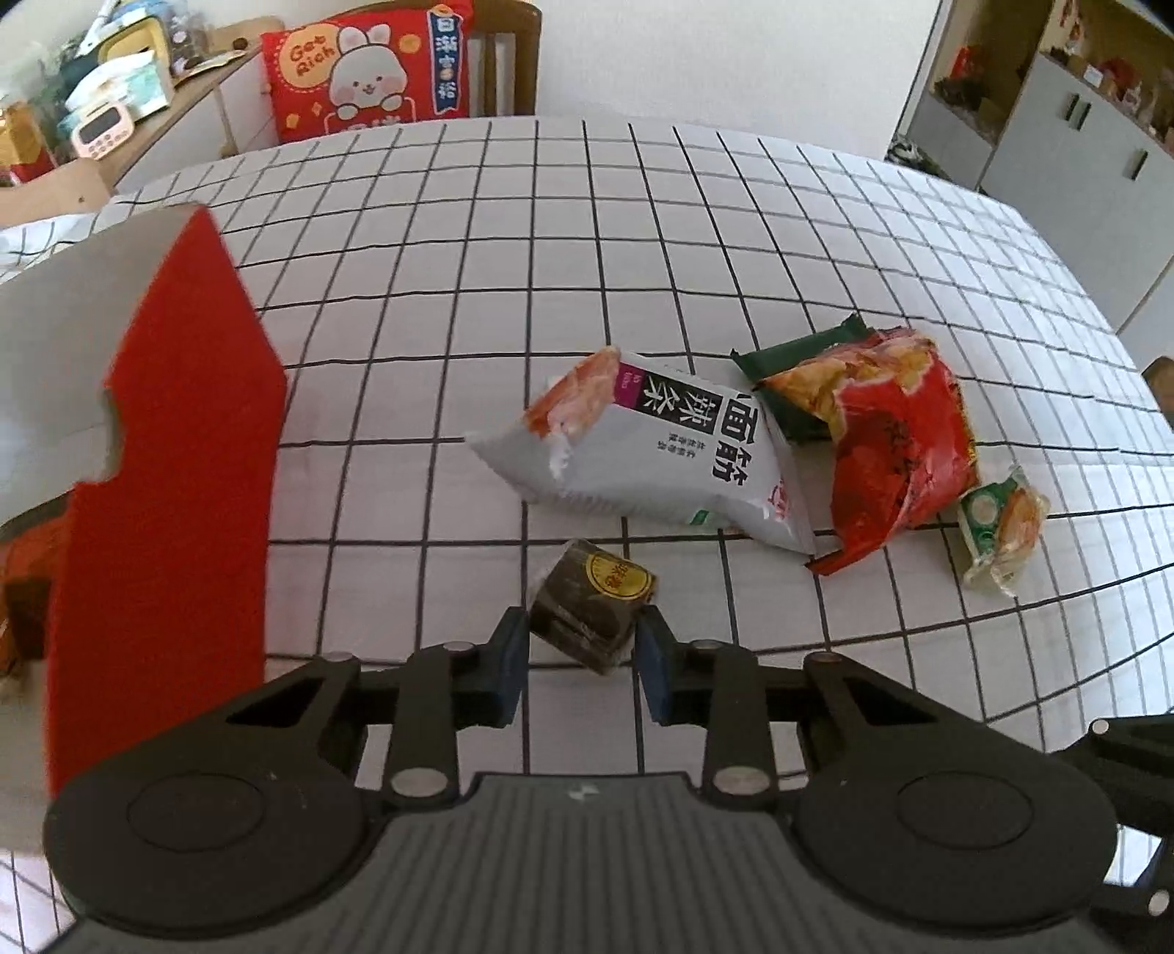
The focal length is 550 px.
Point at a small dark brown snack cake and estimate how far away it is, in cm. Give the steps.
Pixel: (591, 599)
Opposite edges: (565, 654), (612, 553)
Apparent size = √((612 − 565)² + (654 − 553)²) = 111 px
Actual size ≈ 3.1 cm
Distance = focal length × actual size ÷ apparent size = 550 × 3.1 ÷ 111 = 15.4 cm
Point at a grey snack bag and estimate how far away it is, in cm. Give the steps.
Pixel: (660, 456)
Opposite edges: (637, 517), (666, 366)
Apparent size = √((666 − 637)² + (517 − 366)²) = 154 px
Actual size ≈ 5.4 cm
Distance = focal length × actual size ÷ apparent size = 550 × 5.4 ÷ 154 = 19.3 cm
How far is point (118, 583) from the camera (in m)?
0.097
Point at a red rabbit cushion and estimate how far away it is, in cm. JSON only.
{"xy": [366, 70], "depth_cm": 62.6}
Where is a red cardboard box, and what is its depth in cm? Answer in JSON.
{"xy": [169, 456], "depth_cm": 12.8}
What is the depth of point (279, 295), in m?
0.264
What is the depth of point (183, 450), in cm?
13.7
